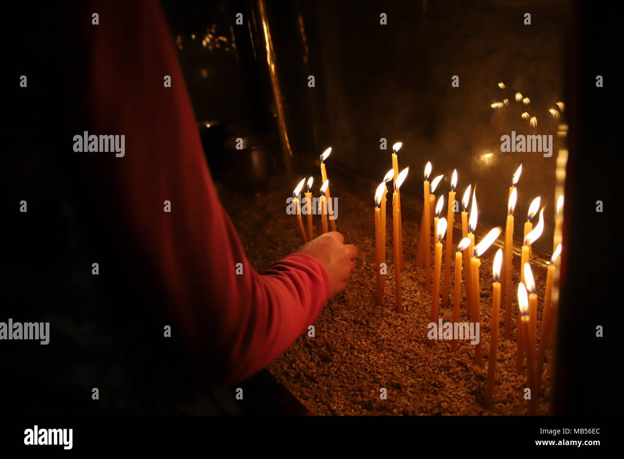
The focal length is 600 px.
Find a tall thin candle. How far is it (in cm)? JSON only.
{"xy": [449, 239], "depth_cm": 83.6}
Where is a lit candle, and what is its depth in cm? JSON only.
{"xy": [523, 262], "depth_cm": 67.7}
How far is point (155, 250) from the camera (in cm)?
52.5
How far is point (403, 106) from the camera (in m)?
1.118
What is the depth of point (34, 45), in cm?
51.2
